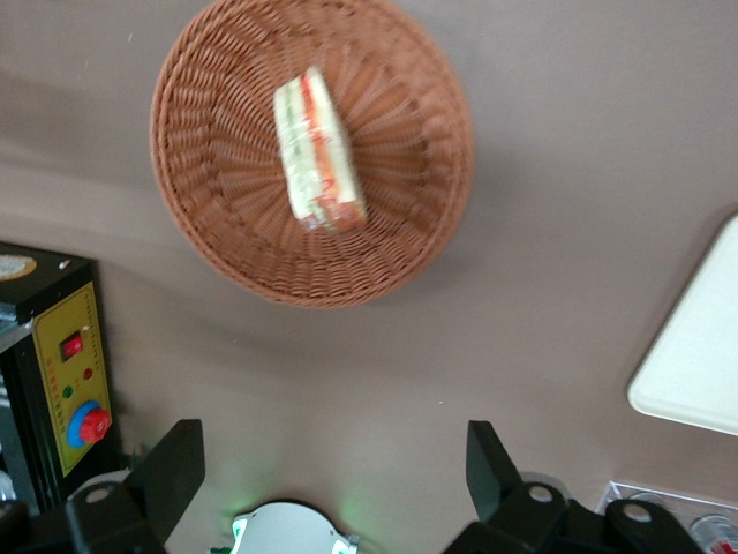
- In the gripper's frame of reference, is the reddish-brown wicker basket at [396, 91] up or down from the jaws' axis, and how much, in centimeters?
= up by 18.4
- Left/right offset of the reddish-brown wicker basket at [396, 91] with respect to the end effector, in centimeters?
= right by 3.6
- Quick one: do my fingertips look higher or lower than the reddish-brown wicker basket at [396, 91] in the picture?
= lower
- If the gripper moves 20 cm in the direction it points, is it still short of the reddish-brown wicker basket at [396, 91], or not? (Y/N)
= Y
